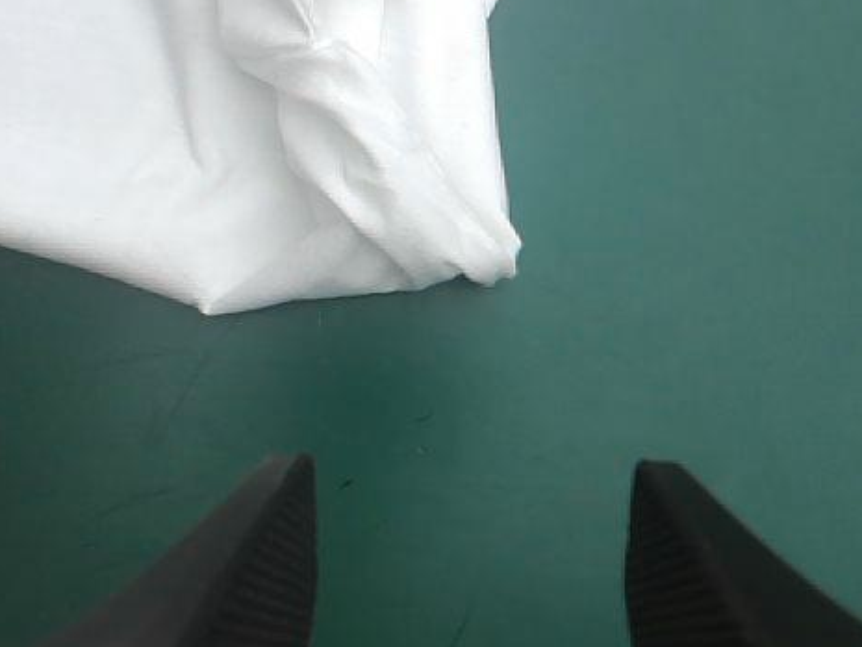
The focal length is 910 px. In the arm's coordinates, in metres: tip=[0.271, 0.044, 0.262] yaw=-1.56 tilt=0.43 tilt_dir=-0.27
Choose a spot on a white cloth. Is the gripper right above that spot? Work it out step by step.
White cloth: pixel (212, 95)
Spot straight below the gripper: (392, 407)
Error right in the picture ≈ -0.061 m
Error up in the picture ≈ 0.101 m
Picture right, in the arm's axes = (cos(yaw), sin(yaw)) = (cos(-1.56), sin(-1.56)) = (0.011, -1.000)
Picture up, in the arm's axes = (-sin(yaw), cos(yaw)) = (1.000, 0.011)
Move = error right × picture right + error up × picture up = -0.061 × (0.011, -1.000) + 0.101 × (1.000, 0.011) = (0.100, 0.062) m
New position = tip + move = (0.271, 0.044) + (0.100, 0.062) = (0.371, 0.106) m
Length of the move = √(0.100² + 0.062²) = 0.118 m
Lined up (within 0.02 m)? 0.118 ≥ 0.02, so no
